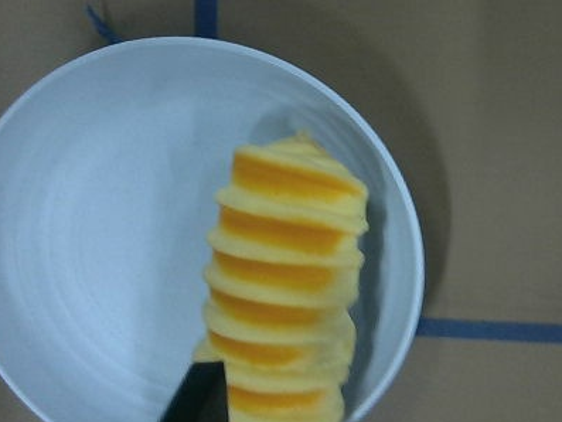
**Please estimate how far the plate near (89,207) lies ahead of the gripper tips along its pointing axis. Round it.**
14 cm

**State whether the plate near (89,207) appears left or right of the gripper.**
Left

